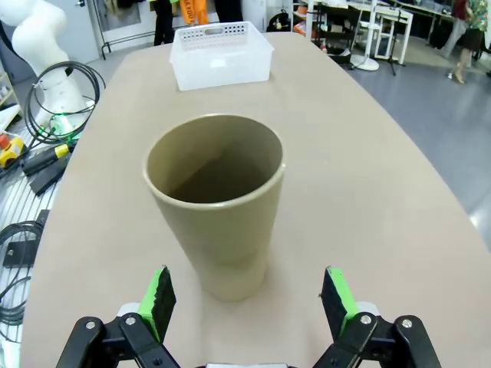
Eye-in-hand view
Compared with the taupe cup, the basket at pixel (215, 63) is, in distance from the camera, farther.
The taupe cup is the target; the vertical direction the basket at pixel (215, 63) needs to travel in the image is down.
